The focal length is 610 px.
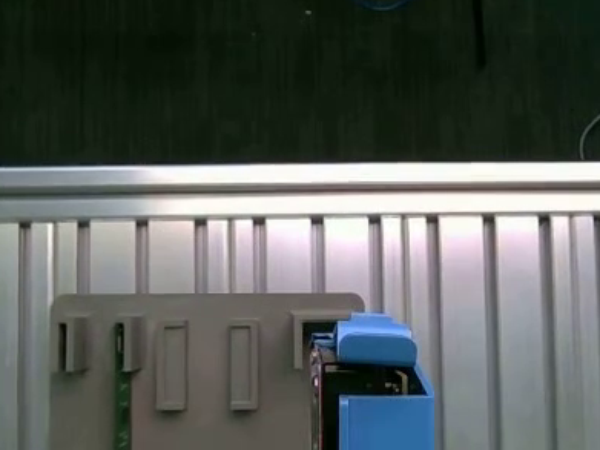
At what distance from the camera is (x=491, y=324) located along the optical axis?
0.409 m

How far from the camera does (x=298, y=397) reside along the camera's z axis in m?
0.390

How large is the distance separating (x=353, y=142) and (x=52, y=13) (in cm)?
66.7

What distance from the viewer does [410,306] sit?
409 millimetres

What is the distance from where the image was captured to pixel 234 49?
4.215 feet

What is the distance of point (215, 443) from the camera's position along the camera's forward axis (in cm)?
38.5

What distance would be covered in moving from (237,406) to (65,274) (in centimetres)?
14.6

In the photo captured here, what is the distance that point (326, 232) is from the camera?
0.416 m

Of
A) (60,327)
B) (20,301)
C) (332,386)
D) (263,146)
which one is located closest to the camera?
(332,386)

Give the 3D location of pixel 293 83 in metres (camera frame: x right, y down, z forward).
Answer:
(-0.011, -0.285, 1.275)

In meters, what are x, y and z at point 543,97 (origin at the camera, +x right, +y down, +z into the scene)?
(0.510, -0.265, 1.276)

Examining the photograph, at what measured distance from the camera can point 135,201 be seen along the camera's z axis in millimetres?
418

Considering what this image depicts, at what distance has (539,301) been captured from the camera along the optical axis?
41.0 cm

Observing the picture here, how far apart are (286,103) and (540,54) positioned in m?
0.545

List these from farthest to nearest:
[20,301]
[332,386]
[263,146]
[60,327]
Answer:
[263,146] > [20,301] > [60,327] > [332,386]

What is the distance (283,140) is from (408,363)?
1151mm

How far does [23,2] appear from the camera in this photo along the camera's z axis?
4.280 feet

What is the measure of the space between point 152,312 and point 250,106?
91.8cm

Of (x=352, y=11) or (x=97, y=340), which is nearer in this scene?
(x=97, y=340)

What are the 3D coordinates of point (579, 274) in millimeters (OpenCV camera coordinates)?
(195, 34, 412)

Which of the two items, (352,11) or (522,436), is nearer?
(522,436)

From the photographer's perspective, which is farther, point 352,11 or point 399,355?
point 352,11

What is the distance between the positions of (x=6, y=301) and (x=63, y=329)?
0.188 feet
